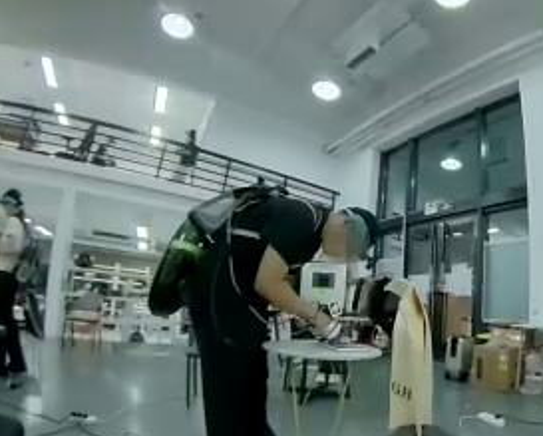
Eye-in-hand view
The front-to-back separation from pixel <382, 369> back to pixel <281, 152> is 2.84 meters.
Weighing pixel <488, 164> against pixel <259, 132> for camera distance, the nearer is pixel <488, 164>.
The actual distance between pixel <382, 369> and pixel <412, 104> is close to 3.93 meters.
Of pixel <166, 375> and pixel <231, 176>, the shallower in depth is pixel <166, 375>.
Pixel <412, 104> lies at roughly 4.29 meters from the camera.
